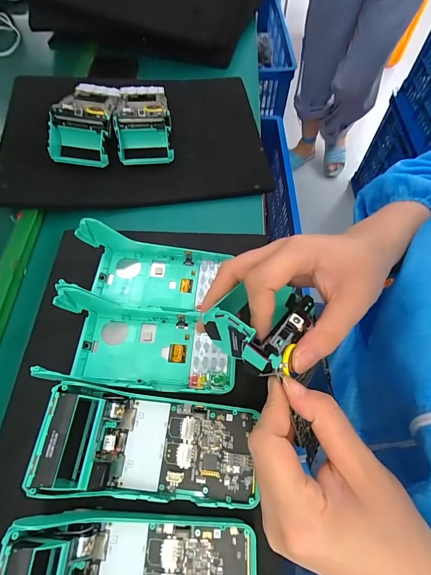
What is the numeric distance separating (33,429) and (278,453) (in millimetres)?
238

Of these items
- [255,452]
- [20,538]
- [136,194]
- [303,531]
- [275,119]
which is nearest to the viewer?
[303,531]

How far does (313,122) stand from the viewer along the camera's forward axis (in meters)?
1.28

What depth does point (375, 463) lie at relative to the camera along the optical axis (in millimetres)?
175

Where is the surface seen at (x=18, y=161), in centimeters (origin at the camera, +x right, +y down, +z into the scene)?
(-24.8, -15.8, 38.7)

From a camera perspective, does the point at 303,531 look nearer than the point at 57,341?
Yes

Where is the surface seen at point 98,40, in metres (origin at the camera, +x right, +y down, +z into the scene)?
(-0.206, -0.434, 0.541)

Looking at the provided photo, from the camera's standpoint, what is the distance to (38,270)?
363mm

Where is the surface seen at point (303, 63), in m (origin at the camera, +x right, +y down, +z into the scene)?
(0.315, -0.804, 1.107)

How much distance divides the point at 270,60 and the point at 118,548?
177.6 centimetres

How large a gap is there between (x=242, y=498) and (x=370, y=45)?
122.3 centimetres

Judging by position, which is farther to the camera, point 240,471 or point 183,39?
point 183,39

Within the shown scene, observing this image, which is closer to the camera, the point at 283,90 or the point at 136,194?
the point at 136,194

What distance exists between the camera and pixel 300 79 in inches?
46.29

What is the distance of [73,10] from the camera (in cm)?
50.4

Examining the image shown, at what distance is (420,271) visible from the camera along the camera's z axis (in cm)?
23.7

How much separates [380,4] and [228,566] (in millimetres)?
1249

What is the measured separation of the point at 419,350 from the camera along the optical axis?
0.683 feet

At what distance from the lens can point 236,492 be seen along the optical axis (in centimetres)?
24.8

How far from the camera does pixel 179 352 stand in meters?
0.30

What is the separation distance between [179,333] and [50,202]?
0.23 m

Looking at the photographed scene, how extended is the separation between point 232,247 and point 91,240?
16.2 centimetres

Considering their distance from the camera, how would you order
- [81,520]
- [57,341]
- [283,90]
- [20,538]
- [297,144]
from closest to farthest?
[20,538] → [81,520] → [57,341] → [283,90] → [297,144]
